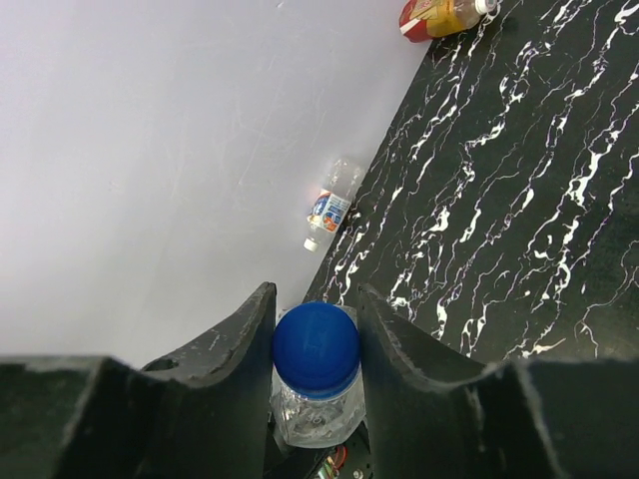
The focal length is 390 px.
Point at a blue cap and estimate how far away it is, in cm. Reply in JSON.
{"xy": [316, 338], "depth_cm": 12.6}
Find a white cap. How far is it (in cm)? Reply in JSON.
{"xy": [310, 243], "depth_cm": 79.6}
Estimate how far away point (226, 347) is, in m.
0.086
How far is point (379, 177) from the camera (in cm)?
74.4
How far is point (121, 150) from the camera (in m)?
0.628
